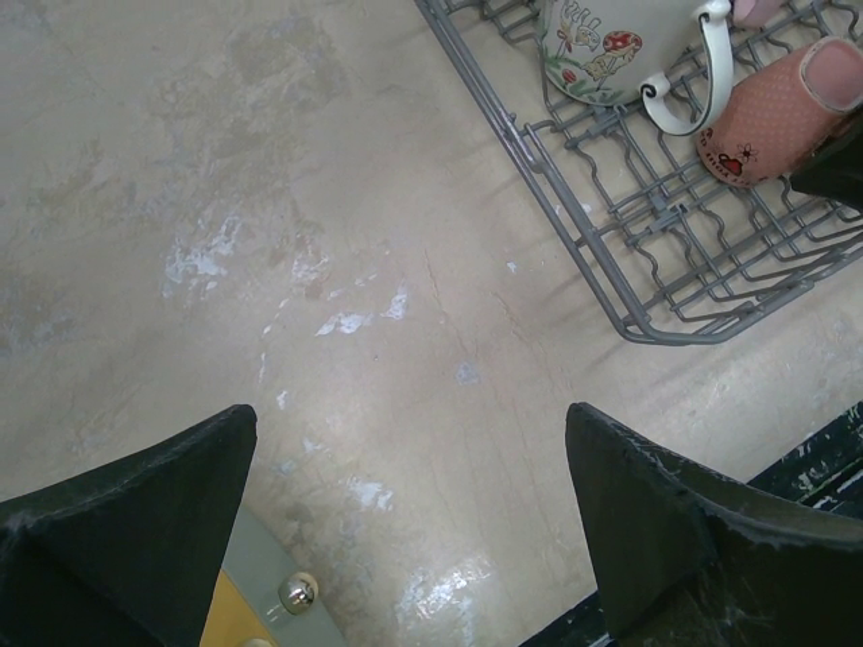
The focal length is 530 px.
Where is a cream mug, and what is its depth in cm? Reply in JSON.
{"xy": [610, 50], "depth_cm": 32.0}
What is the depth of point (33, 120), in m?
0.388
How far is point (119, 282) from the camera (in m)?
0.381
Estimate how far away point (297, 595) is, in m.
0.306
